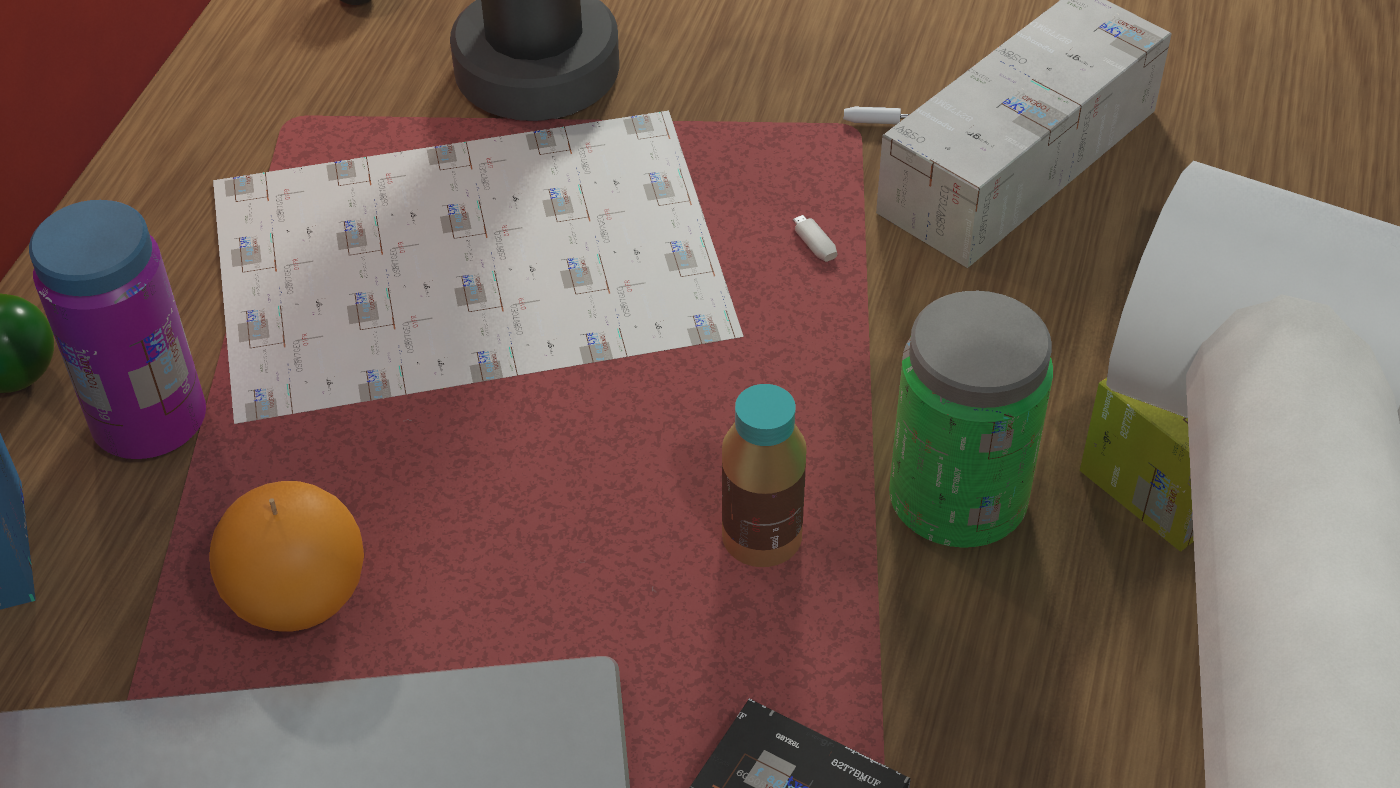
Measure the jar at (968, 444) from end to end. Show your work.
Real size ≈ 13.9 cm
Endpoints: (957, 546), (986, 291)
Size in pixels = √((986 - 957)² + (546 - 291)²) = 257 px
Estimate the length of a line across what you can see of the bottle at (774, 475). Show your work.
Real size ≈ 4.2 cm
Endpoints: (722, 475), (804, 475)
Size in pixels = 804 - 722 = 82 px
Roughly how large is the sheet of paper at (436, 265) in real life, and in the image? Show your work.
Real size ≈ 29.6 cm
Endpoints: (224, 302), (704, 220)
Size in pixels = √((704 - 224)² + (302 - 220)²) = 487 px
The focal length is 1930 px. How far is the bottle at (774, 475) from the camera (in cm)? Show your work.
Distance = focal length × real size / size in pixels = 1930 × 4.2 / 82 = 98.9 cm
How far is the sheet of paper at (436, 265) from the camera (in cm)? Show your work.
Distance = focal length × real size / size in pixels = 1930 × 29.6 / 487 = 117.3 cm
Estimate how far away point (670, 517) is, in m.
1.04
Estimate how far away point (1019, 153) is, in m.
1.14
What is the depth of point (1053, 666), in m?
0.98
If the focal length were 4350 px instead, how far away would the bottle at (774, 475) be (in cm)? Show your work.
Distance = focal length × real size / size in pixels = 4350 × 4.2 / 82 = 222.8 cm
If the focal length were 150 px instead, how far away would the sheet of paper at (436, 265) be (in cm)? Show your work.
Distance = focal length × real size / size in pixels = 150 × 29.6 / 487 = 9.1 cm
